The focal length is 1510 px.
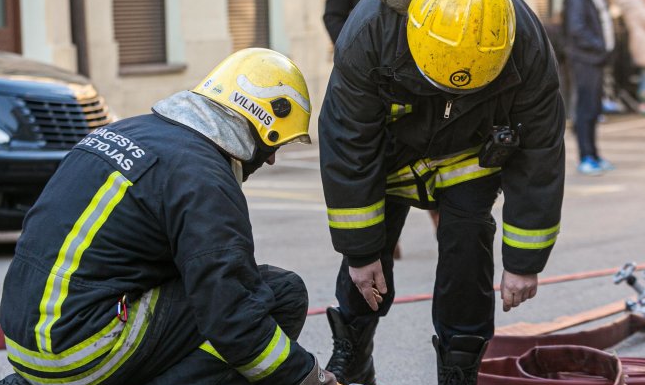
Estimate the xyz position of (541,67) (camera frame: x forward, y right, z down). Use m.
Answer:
(4.58, 0.67, -0.38)

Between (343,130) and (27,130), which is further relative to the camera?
(27,130)

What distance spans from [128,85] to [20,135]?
745 cm

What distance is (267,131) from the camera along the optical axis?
14.4 feet

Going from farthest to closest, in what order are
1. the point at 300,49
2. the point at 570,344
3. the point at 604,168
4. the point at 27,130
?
1. the point at 300,49
2. the point at 604,168
3. the point at 27,130
4. the point at 570,344

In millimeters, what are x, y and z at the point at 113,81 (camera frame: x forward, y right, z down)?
(16357, -2256, -1198)

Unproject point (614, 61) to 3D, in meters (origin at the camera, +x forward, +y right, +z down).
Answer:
(23.30, 4.52, -2.03)

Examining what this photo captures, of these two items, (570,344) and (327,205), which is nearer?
(327,205)

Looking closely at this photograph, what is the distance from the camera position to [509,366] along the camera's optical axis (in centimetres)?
563

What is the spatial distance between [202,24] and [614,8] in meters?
8.48

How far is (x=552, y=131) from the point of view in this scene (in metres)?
4.68

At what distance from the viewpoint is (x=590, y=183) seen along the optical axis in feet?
45.5

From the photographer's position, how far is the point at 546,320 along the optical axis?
712 cm

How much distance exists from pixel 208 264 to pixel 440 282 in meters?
1.20

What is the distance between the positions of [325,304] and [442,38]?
3.48 metres

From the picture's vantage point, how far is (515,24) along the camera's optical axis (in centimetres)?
449

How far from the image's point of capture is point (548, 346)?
5585 mm

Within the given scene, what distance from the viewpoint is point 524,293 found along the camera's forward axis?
4837 millimetres

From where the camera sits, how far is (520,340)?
5973 millimetres

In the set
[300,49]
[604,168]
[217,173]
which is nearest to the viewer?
[217,173]

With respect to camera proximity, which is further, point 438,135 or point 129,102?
point 129,102

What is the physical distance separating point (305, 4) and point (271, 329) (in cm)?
1558

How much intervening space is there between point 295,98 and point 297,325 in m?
0.68
